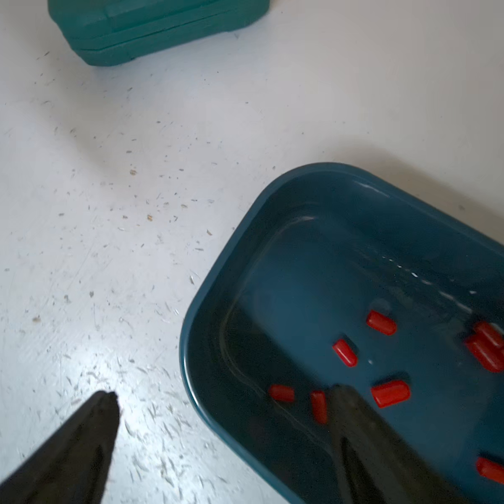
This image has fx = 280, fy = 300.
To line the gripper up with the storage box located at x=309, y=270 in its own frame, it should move 7.5 centimeters to the right and 2.8 centimeters down.
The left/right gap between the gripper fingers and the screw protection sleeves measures 7.4 centimeters to the right.
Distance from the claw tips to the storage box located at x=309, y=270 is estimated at 15.5 centimeters.
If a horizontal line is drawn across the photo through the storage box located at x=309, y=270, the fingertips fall below it.
